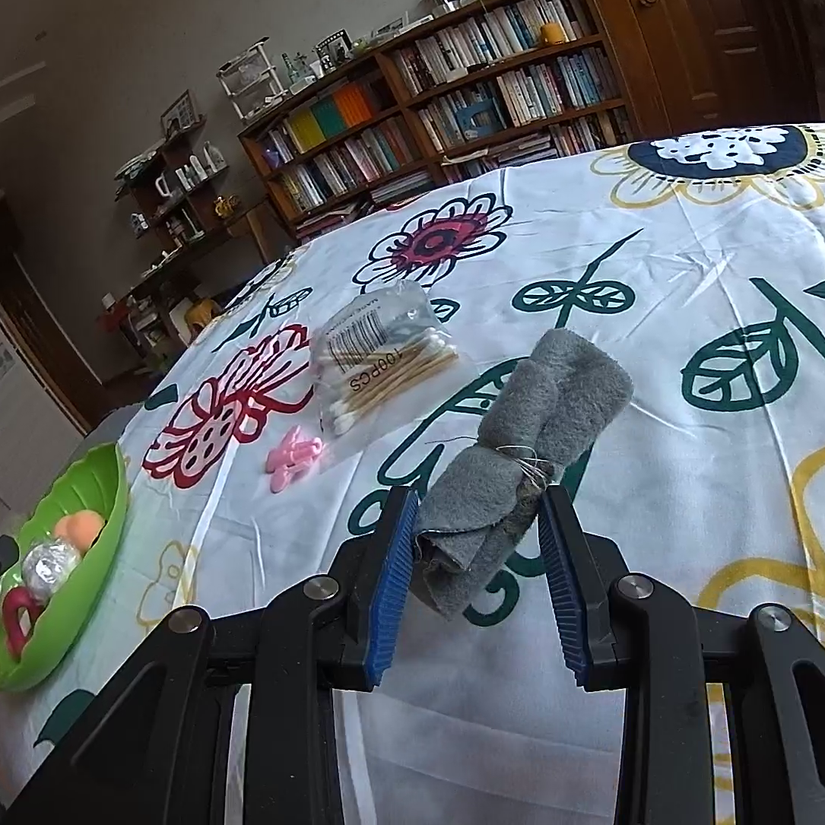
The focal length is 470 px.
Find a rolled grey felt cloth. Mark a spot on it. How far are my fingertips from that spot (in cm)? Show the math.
Where the fingertips would meet: at (487, 506), depth ≈ 12.9 cm
Rolled grey felt cloth: at (541, 420), depth ≈ 12.9 cm
Forward = object depth - fingertip depth = 12.9 - 12.9 = 0.0 cm
Right of the fingertips ≈ 1.5 cm
Down from the fingertips ≈ -2.5 cm
Total distance = √(forward² + right² + down²) = √(0.0² + 1.5² + (-2.5)²) = 2.9 cm
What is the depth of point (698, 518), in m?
0.132
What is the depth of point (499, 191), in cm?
40.2
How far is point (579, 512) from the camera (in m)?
0.153
